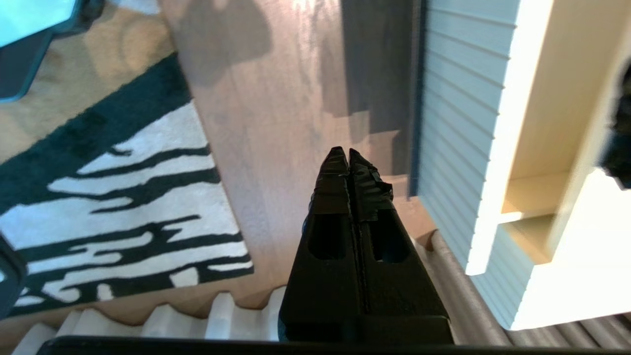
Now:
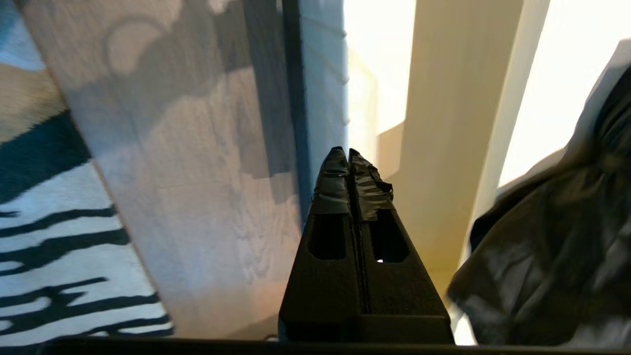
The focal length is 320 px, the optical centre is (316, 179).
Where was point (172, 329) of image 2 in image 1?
[252, 268]
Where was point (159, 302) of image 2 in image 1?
[242, 241]
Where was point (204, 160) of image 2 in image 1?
[290, 99]
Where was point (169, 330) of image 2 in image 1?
[250, 269]
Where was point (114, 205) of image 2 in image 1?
[209, 144]
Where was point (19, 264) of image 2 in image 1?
[130, 200]
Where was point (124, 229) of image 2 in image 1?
[216, 168]
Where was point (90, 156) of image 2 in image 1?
[192, 96]
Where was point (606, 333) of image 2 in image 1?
out of view
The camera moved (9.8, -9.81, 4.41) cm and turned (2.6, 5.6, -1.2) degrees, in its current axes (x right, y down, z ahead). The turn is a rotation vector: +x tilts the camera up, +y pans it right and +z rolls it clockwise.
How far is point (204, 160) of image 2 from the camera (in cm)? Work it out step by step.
Match in image 1: (290, 99)
Lens distortion: small
With the camera's turn undone = (290, 99) rotated by (-2.6, -5.6, 1.2) degrees = (260, 113)
Parallax in x = 260 - 204 = 56 px
Pixels from centre = 260 - 316 = -56 px
Depth = (focal length * move right - pixels from centre * move ahead) / parallax = (320 * 9.8 - (-56) * 4.41) / 56 = (3136 - (-246.96)) / 56 = 3382.96 / 56 = 60.4 cm
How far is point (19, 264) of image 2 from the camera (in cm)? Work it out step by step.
Match in image 1: (130, 200)
Lens distortion: small
With the camera's turn undone = (130, 200) rotated by (-2.6, -5.6, 1.2) degrees = (84, 212)
Parallax in x = 84 - 19 = 65 px
Pixels from centre = 84 - 316 = -232 px
Depth = (focal length * move right - pixels from centre * move ahead) / parallax = (320 * 9.8 - (-232) * 4.41) / 65 = (3136 - (-1023.12)) / 65 = 4159.12 / 65 = 64.0 cm
